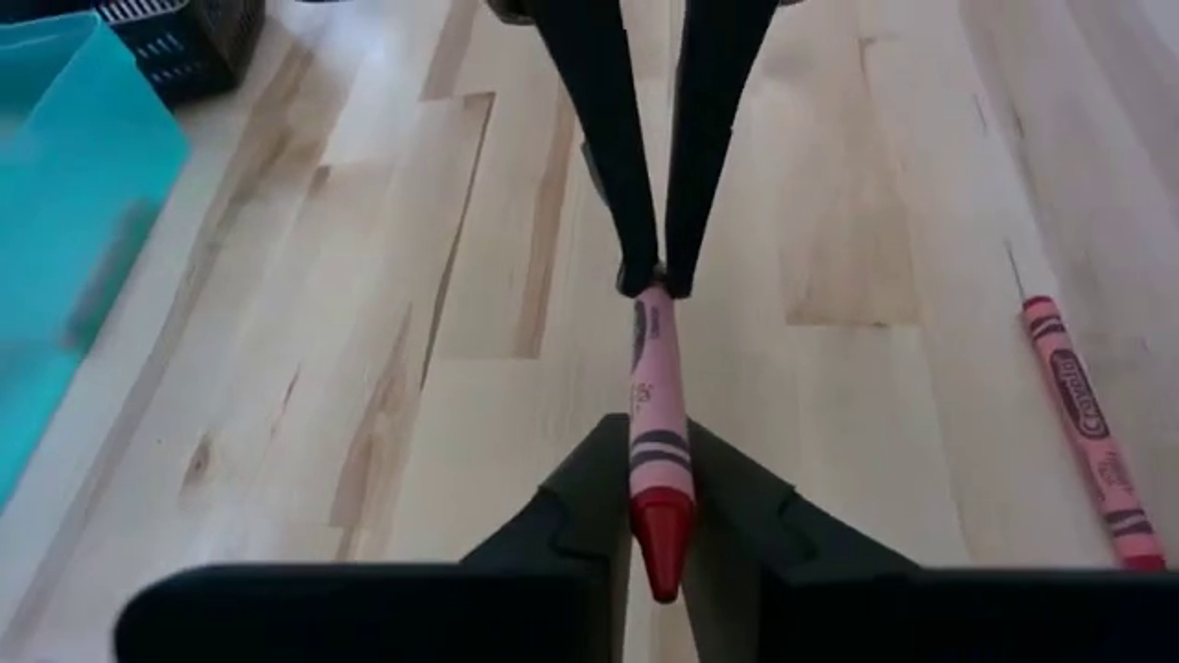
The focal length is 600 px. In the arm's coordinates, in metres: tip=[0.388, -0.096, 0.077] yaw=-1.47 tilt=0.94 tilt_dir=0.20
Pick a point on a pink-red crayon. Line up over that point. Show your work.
Pink-red crayon: pixel (645, 378)
Where the gripper would land: (650, 441)
Gap right in the image ~ 0.001 m
Gap up in the image ~ 0.007 m
Image right, in the arm's axes = (cos(yaw), sin(yaw)) = (cos(-1.47), sin(-1.47)) = (0.101, -0.995)
Image up, in the arm's axes = (-sin(yaw), cos(yaw)) = (0.995, 0.101)
Move = gap right * image right + gap up * image up = 0.001 * (0.101, -0.995) + 0.007 * (0.995, 0.101) = (0.007, 0.000) m
Target = tip + move = (0.388, -0.096) + (0.007, 0.000) = (0.395, -0.096) m
Distance to move = sqrt(0.007**2 + 0.000**2) = 0.007 m
Lined up already (within 0.02 m)? 0.007 < 0.02, so yes
